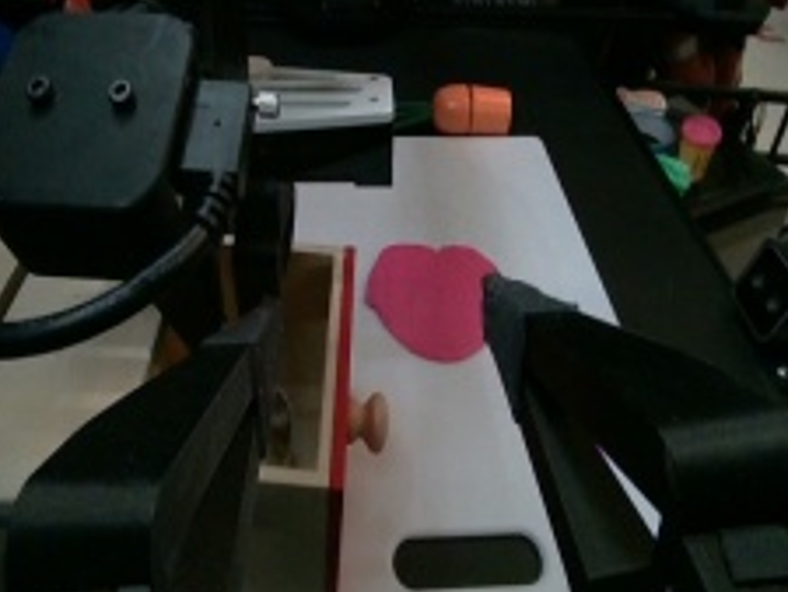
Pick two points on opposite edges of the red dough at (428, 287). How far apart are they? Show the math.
Real size: about 8.2 cm
Opposite edges: (417, 353), (436, 249)
Size in pixels = sqrt((436 - 417)^2 + (353 - 249)^2) = 106 px
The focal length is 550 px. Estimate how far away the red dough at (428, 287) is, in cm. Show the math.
Depth = focal length * real size / size in pixels = 550 * 8.2 / 106 = 42.5 cm
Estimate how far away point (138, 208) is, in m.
0.141
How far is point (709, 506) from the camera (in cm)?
7.1
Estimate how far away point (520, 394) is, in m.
0.126
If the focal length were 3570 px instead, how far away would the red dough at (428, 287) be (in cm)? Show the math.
Depth = focal length * real size / size in pixels = 3570 * 8.2 / 106 = 276.2 cm
